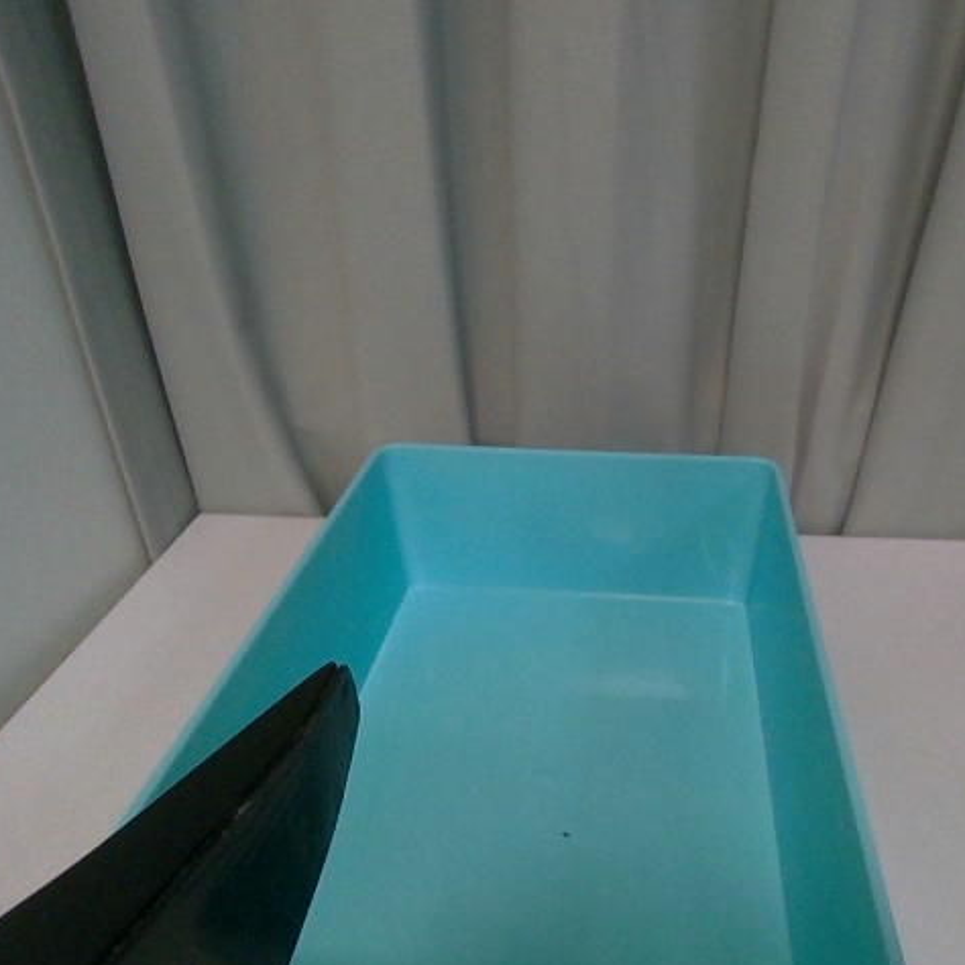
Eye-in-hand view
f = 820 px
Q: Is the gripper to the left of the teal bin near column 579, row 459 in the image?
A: no
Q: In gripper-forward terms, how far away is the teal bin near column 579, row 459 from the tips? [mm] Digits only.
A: 346
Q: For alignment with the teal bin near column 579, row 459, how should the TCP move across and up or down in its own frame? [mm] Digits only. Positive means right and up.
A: [-18, -147]
